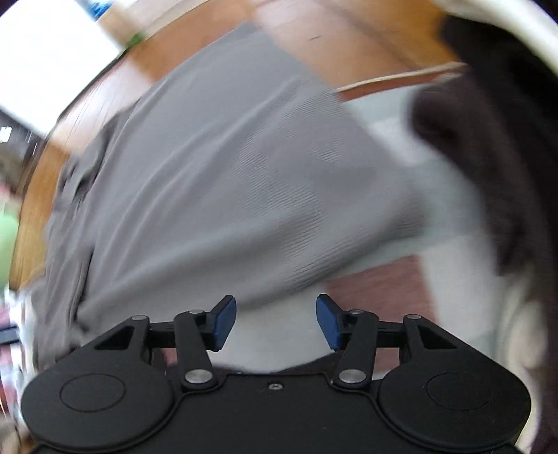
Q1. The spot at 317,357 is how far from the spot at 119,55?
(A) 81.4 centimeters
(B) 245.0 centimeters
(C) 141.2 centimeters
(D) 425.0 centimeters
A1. C

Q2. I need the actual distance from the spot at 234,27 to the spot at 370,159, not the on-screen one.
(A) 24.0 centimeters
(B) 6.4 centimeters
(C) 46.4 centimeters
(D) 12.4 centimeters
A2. C

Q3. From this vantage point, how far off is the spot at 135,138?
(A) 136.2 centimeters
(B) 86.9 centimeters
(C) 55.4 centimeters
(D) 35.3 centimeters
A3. D

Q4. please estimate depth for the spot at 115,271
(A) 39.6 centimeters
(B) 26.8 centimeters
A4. B

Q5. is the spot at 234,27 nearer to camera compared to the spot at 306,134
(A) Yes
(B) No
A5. B

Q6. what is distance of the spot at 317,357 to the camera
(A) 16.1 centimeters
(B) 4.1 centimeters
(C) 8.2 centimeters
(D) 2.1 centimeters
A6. A

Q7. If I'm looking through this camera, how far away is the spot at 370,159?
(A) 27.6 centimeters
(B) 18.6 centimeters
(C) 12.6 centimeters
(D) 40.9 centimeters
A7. B

